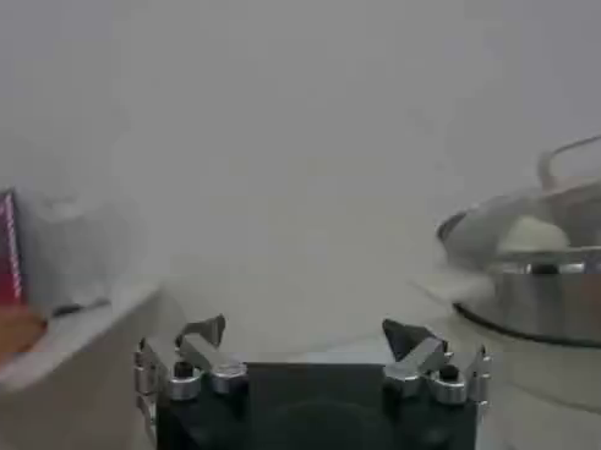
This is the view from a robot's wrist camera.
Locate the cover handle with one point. (594,155)
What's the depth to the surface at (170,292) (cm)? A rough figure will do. 77 cm, roughly.
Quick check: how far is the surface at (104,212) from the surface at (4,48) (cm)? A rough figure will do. They're about 35 cm apart.
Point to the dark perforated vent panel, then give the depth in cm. I can't see the dark perforated vent panel here.
